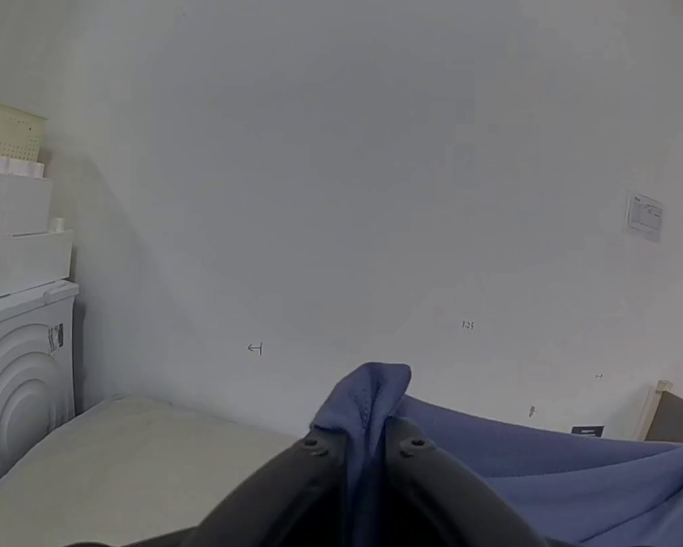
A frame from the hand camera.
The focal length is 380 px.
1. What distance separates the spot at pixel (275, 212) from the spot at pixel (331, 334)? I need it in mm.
409
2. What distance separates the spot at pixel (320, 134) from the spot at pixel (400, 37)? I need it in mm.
426
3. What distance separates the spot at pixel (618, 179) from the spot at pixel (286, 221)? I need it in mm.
1206
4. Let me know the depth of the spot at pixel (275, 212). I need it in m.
1.132
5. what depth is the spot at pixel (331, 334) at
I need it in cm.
117.3
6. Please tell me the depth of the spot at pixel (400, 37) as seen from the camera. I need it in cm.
106.9
